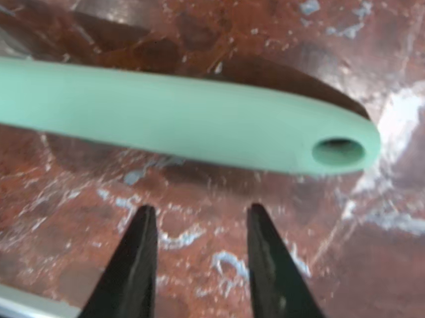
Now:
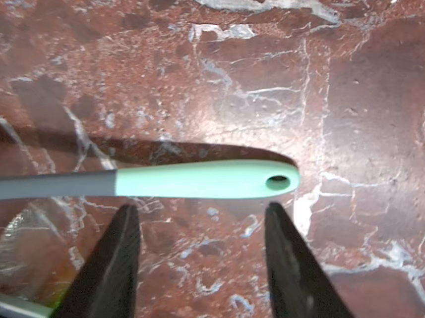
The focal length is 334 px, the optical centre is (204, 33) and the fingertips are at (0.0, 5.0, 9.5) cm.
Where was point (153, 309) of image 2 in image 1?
[67, 262]
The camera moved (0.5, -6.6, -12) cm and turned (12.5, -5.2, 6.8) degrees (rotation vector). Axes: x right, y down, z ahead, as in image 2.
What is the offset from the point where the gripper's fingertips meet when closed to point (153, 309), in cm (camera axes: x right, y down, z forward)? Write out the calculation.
In image 1: (67, 262)
Lens distortion: small, but non-square pixels can throw off triangulation
Depth by eye ~ 22.5 cm
Right of the camera ~ -3.4 cm
Down from the camera ~ 17.4 cm
From the fingertips = (right, down, depth) - fingertips = (-3.4, 17.4, 22.5) - (0.0, 5.0, 9.5) = (-3.4, 12.4, 13.0) cm
Between the fingers? no
